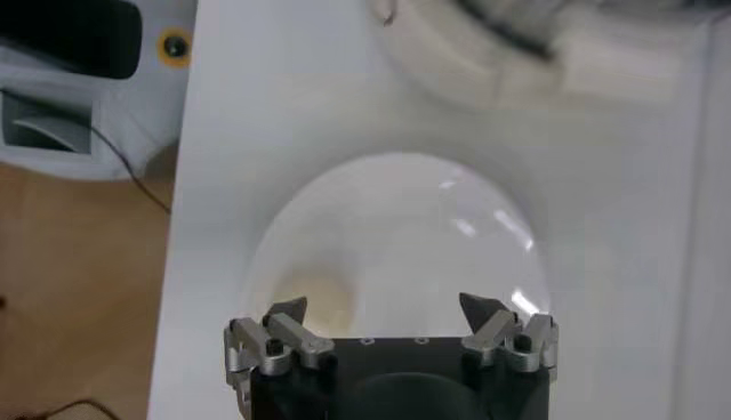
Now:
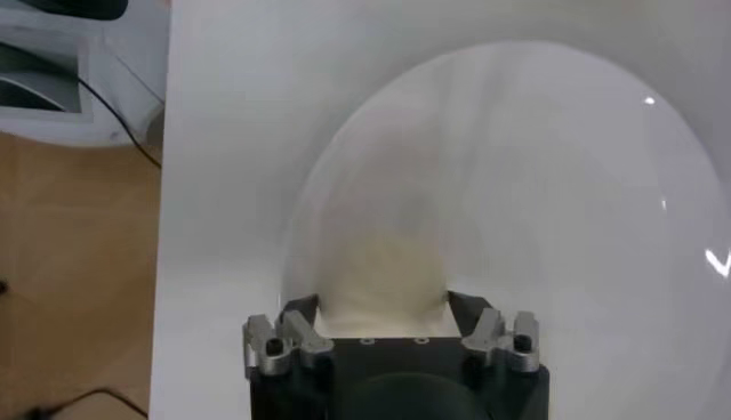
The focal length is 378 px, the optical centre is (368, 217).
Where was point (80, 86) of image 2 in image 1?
[92, 132]
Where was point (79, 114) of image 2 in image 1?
[88, 154]
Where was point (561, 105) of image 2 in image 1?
[431, 189]
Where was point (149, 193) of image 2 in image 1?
[142, 220]
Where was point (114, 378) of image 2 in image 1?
[98, 390]
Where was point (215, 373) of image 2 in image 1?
[197, 361]
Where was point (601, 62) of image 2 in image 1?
[454, 164]
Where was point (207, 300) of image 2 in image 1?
[195, 311]
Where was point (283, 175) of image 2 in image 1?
[249, 230]
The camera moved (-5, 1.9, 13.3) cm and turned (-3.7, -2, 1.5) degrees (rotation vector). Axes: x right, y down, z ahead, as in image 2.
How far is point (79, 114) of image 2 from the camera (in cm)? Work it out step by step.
Match in image 1: (88, 154)
Lens distortion: small
With the camera's turn undone = (88, 154) rotated by (3.7, 2, -1.5) degrees = (103, 138)
Parallax in x = 103 - 79 = 24 px
Pixels from centre = 103 - 368 = -265 px
Depth = (focal length · move right - pixels from centre · move ahead) / parallax = (378 · (-5) - (-265) · 13.3) / 24 = (-1890 - (-3524.5)) / 24 = 1634.5 / 24 = 68.1 cm
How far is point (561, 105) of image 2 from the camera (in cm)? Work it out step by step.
Match in image 1: (431, 189)
Lens distortion: small
With the camera's turn undone = (431, 189) rotated by (3.7, 2, -1.5) degrees = (444, 162)
Parallax in x = 444 - 561 = -117 px
Pixels from centre = 444 - 368 = 76 px
Depth = (focal length · move right - pixels from centre · move ahead) / parallax = (378 · (-5) - 76 · 13.3) / (-117) = (-1890 - 1010.8) / (-117) = -2900.8 / (-117) = 24.8 cm
